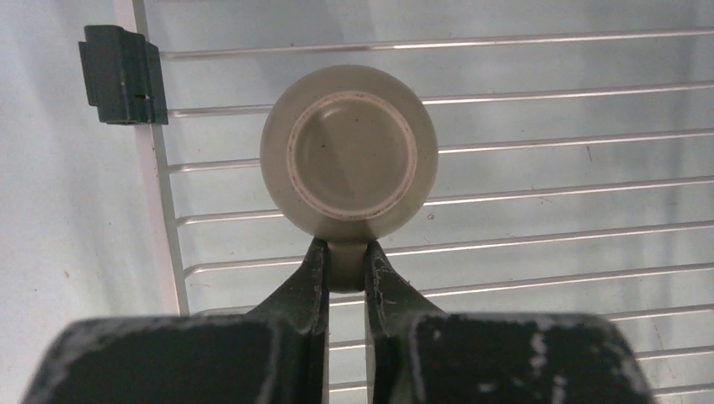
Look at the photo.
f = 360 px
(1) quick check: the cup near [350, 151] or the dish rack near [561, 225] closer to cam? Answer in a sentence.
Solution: In this photo, of the cup near [350, 151] and the dish rack near [561, 225], the one closer to the camera is the cup.
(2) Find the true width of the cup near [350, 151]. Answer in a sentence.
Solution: The real-world width of the cup near [350, 151] is close to 56 mm.
